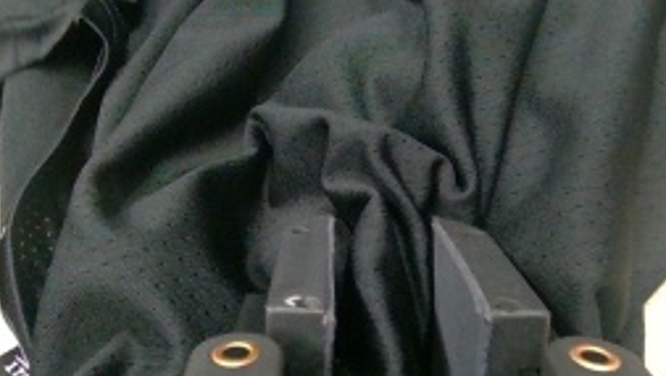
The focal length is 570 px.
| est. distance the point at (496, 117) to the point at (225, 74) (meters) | 0.068 |
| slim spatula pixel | Not in this picture |
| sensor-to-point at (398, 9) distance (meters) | 0.151 |
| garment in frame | Yes |
